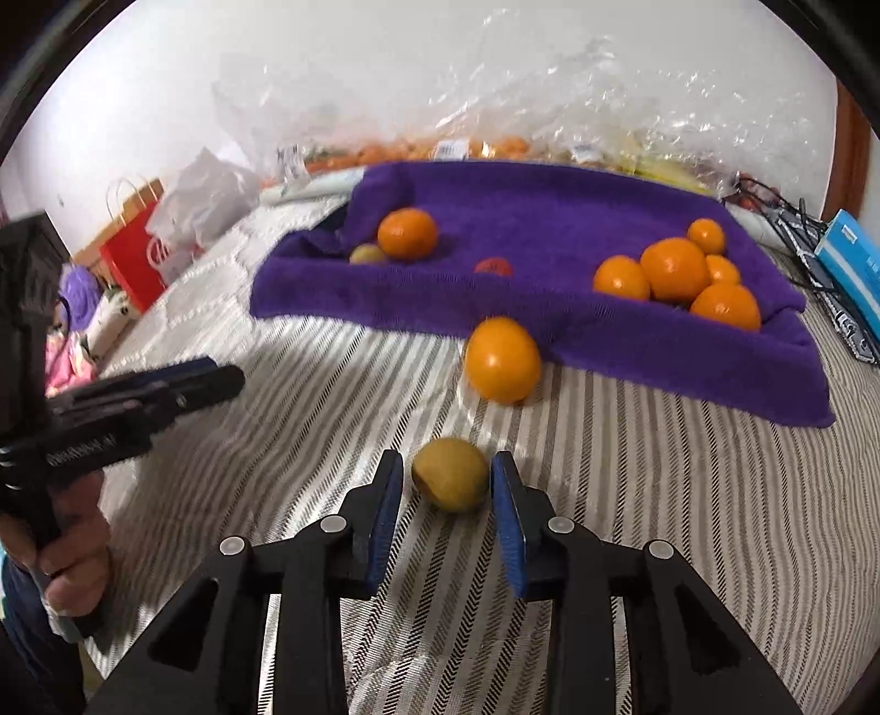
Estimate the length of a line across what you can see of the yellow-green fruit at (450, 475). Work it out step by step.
Physical size ≈ 2.6 cm
Edges: (450, 437), (450, 512)
Size in pixels = 512 - 437 = 75 px
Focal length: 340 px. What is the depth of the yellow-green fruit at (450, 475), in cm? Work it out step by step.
Depth = focal length * physical size / size in pixels = 340 * 2.6 / 75 = 11.8 cm
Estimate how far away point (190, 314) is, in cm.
25.5
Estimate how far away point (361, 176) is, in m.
0.340
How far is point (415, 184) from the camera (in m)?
0.301
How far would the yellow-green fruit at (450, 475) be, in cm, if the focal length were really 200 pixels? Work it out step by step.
Depth = focal length * physical size / size in pixels = 200 * 2.6 / 75 = 6.9 cm
